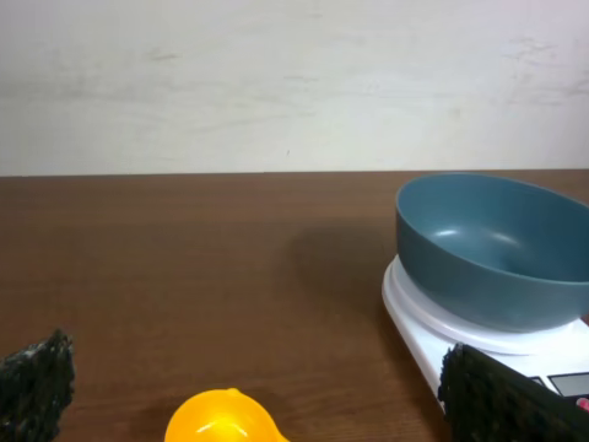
the yellow scoop at pixel (219, 416) offset left or right:
Left by 3cm.
Euclidean distance to the white scale at pixel (565, 356) from fingertips:
31cm.
depth reading for the yellow scoop at pixel (219, 416):
24cm.
lateral correction for the bowl at pixel (518, 258):
Right.
